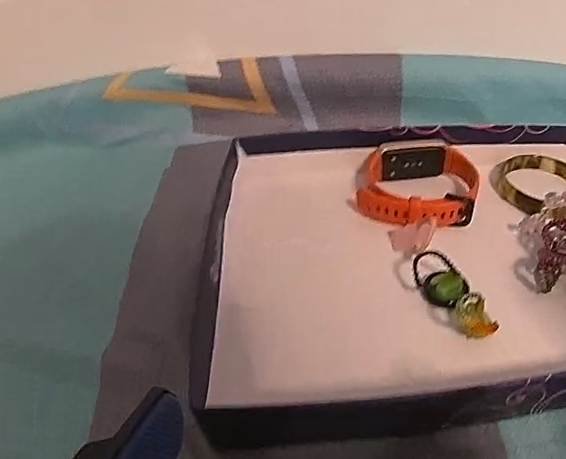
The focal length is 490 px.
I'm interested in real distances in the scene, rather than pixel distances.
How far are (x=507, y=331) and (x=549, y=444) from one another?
58mm

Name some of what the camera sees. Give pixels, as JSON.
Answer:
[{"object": "pink ring", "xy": [411, 239]}, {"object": "tortoiseshell bangle", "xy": [539, 180]}, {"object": "orange watch", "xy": [419, 192]}]

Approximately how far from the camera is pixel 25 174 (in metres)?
0.366

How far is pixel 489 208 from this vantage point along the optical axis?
26.3 cm

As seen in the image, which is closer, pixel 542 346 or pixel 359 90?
pixel 542 346

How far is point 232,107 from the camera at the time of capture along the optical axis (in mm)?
378

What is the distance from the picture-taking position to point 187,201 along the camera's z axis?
295 mm

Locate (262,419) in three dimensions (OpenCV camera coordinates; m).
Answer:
(-0.009, 0.063, 0.153)

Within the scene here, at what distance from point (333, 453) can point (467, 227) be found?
0.483 feet

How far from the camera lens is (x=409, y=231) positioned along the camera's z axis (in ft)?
0.793

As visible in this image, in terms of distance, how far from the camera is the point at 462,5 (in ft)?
1.083

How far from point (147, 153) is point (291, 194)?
0.450 feet

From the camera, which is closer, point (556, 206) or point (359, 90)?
point (556, 206)

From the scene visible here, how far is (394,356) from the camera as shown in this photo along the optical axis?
0.633 ft

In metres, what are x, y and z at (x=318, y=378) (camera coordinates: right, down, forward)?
(0.013, 0.060, 0.189)

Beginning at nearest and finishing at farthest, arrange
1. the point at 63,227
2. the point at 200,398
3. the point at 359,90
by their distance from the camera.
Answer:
the point at 200,398, the point at 63,227, the point at 359,90

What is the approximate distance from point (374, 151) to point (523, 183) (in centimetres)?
9.8

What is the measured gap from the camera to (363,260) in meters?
0.239
